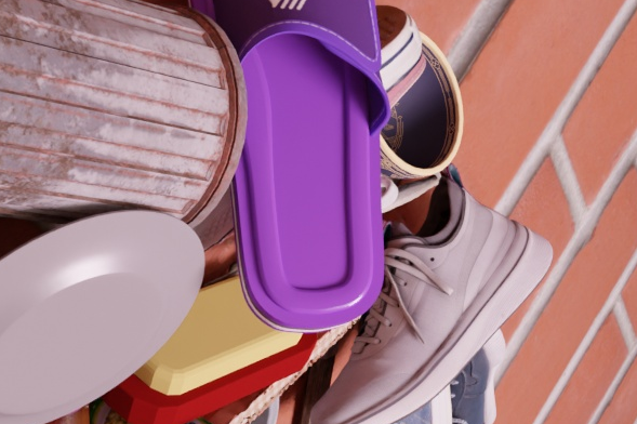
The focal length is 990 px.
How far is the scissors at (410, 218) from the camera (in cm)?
77.0
